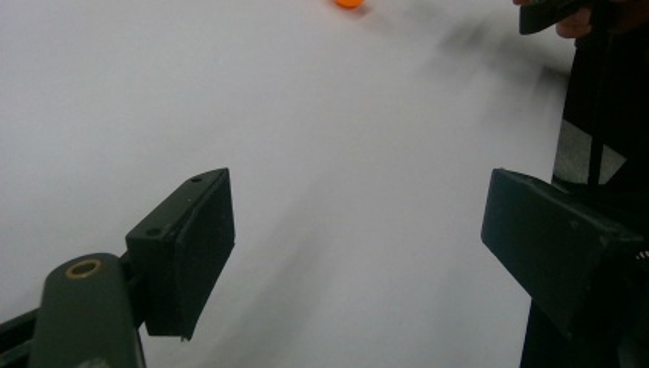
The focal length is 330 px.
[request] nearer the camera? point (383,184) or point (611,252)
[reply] point (611,252)
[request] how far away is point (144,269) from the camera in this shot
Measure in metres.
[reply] about 0.068 m
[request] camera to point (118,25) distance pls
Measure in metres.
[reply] about 0.230 m
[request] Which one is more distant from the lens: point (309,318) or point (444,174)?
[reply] point (444,174)
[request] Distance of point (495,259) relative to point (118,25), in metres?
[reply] about 0.292 m
